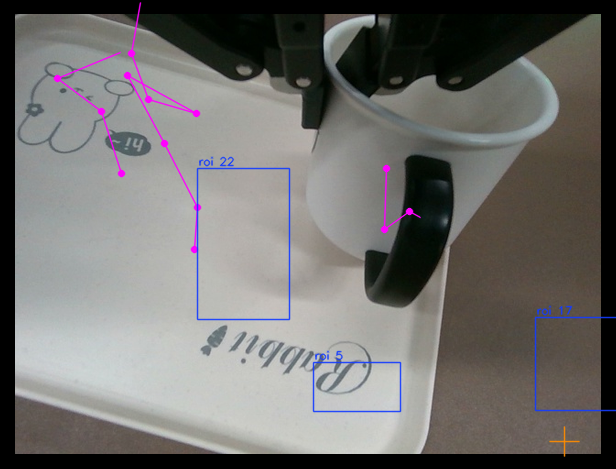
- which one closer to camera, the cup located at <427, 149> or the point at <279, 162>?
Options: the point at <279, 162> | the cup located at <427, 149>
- the cup located at <427, 149>
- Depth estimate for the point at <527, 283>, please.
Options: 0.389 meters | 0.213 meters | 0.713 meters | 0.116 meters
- 0.213 meters
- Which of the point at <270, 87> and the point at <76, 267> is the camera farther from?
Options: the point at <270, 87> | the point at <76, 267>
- the point at <270, 87>
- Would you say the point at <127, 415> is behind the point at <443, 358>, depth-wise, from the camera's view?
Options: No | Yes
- No
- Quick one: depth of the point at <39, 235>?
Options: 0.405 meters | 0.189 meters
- 0.189 meters
